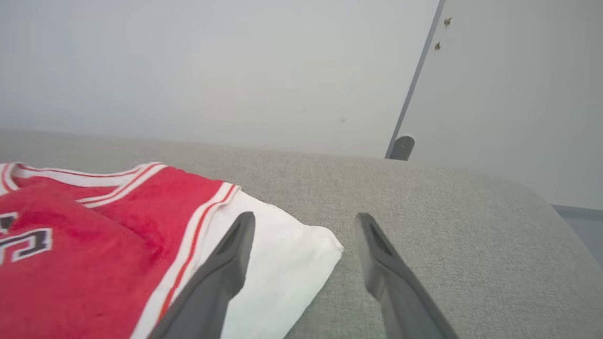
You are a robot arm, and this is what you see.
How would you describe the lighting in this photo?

The scene is lit by soft, even light without harsh shadows.

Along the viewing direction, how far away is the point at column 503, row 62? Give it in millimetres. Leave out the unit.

436

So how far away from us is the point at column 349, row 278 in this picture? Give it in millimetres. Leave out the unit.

202

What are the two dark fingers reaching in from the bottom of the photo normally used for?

Gripping and picking up objects

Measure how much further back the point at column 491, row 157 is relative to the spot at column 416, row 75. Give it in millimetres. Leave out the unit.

122

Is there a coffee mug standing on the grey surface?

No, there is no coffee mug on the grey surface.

